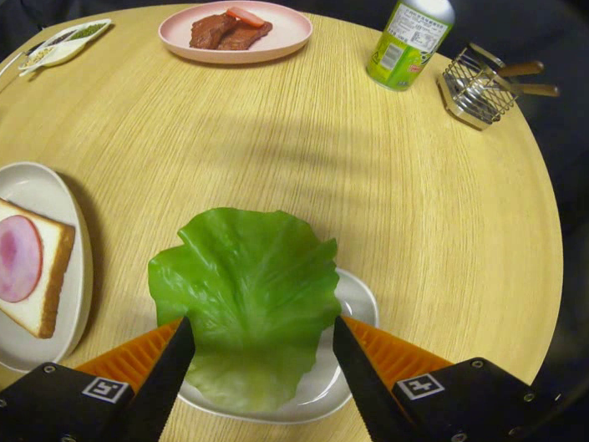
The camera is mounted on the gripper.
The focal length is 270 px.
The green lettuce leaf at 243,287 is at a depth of 13.1 cm.
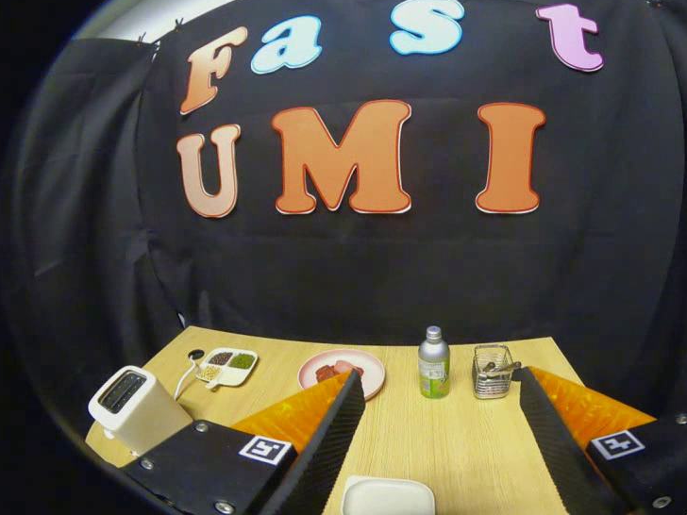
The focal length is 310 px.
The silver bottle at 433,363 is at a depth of 51.8 cm.
